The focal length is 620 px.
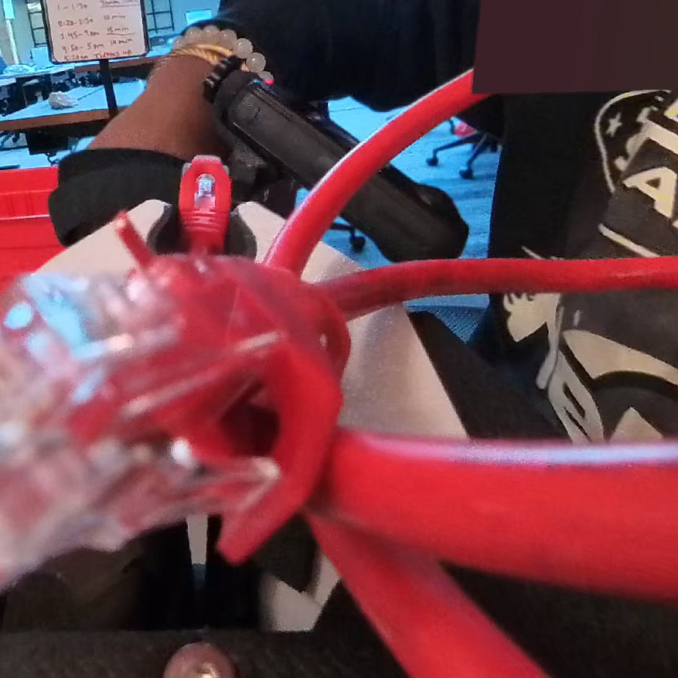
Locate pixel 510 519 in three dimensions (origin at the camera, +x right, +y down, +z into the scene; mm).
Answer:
(12, 13, 54)

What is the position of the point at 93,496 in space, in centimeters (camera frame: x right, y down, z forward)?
(-2.3, 1.4, 5.6)

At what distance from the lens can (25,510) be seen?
56 mm

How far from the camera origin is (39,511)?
5.5cm

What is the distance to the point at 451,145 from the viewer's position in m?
4.098

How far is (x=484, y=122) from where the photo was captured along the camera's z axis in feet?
1.358

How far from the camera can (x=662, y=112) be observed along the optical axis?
290 mm

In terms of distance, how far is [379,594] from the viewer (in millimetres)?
61

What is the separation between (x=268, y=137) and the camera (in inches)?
10.03

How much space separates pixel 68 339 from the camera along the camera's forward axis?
2.35 inches

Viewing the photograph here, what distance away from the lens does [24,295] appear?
0.228 ft
